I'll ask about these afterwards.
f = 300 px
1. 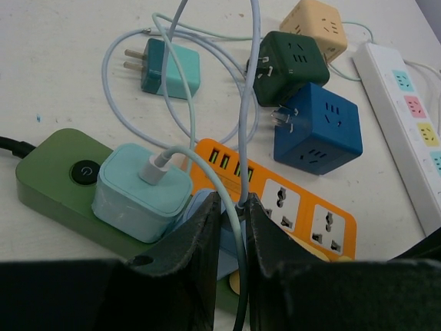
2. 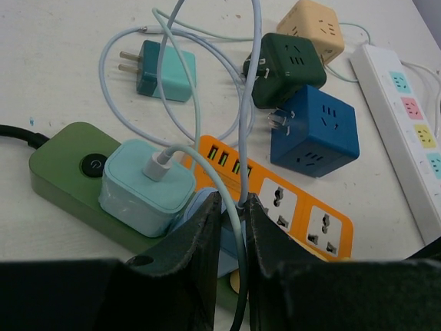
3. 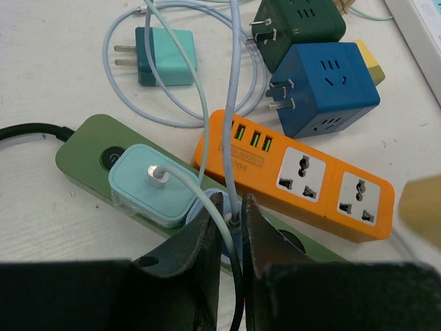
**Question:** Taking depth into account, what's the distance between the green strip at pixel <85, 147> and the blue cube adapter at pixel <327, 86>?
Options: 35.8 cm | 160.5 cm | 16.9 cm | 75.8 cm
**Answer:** 16.9 cm

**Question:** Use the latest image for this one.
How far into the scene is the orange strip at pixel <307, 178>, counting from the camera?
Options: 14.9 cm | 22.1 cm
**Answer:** 22.1 cm

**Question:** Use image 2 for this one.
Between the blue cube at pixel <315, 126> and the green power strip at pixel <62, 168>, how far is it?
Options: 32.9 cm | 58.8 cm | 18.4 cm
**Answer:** 18.4 cm

